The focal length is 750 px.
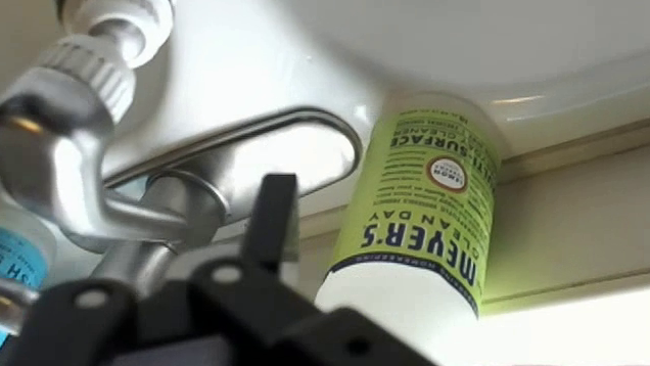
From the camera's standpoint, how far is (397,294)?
30.2 centimetres

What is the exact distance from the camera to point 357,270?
1.025 feet

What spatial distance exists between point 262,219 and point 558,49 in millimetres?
254

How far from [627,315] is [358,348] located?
0.872ft

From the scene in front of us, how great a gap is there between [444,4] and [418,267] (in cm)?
13.0

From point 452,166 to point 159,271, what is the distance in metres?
0.18

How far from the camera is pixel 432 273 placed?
0.31 metres

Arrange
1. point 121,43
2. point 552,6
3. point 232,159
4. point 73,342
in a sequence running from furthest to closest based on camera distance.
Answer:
point 232,159
point 552,6
point 121,43
point 73,342

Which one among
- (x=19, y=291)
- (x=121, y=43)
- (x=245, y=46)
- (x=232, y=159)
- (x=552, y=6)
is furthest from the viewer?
(x=232, y=159)

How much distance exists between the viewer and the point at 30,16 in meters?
0.43

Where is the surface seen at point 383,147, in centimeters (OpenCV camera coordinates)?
(2.9, -1.8, 37.1)

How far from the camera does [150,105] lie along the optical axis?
44.7 cm

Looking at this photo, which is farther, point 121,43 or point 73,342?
point 121,43

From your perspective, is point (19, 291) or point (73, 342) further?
point (19, 291)

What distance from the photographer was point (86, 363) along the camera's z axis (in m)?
0.10

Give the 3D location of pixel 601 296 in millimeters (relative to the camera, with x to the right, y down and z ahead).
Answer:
(119, 49, 323)

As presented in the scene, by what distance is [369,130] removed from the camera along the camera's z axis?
408 millimetres

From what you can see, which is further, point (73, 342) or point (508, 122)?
point (508, 122)

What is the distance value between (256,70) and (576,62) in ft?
0.55

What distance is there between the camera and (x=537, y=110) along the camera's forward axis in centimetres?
36.9

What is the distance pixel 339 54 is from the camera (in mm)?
383

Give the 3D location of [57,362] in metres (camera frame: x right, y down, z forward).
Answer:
(-0.034, 0.023, 0.099)

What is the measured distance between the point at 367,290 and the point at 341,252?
32mm
